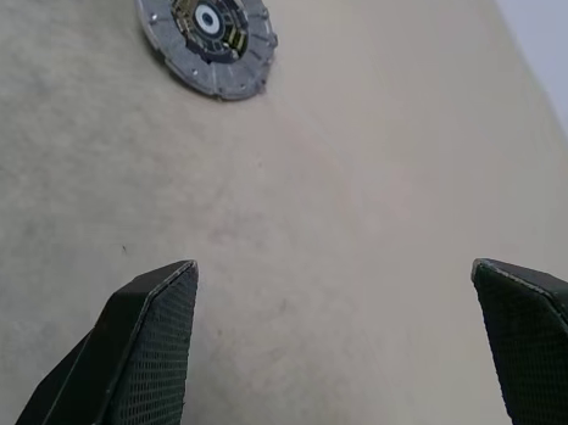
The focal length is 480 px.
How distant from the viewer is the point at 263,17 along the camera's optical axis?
255mm

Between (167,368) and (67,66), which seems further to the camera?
(67,66)

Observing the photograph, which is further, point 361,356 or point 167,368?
point 361,356

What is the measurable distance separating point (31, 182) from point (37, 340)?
0.169 feet

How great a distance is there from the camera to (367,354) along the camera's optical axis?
0.21 metres

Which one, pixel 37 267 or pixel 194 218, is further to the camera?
pixel 194 218

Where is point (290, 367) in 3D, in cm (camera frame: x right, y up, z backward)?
(0.3, -6.1, -19.0)

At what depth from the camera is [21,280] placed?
0.460 ft

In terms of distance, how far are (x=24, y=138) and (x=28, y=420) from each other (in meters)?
0.12

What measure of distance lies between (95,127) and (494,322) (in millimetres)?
150

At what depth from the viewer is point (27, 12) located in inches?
7.20

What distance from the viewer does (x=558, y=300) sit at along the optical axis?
0.07m

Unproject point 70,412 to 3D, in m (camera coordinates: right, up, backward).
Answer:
(-0.027, -0.025, -0.059)

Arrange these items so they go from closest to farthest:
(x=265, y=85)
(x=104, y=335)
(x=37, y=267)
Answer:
(x=104, y=335) < (x=37, y=267) < (x=265, y=85)

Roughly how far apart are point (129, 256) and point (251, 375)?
0.205ft

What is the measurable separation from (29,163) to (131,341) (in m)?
0.11

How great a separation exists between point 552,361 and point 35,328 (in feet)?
0.43

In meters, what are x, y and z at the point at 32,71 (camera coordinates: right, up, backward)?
(-0.091, 0.051, -0.173)

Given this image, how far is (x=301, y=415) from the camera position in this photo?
18.4cm

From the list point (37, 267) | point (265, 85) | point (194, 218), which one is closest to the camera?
point (37, 267)

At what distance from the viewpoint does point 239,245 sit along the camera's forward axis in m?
0.20

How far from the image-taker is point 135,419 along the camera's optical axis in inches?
2.61

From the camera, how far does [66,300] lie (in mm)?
145
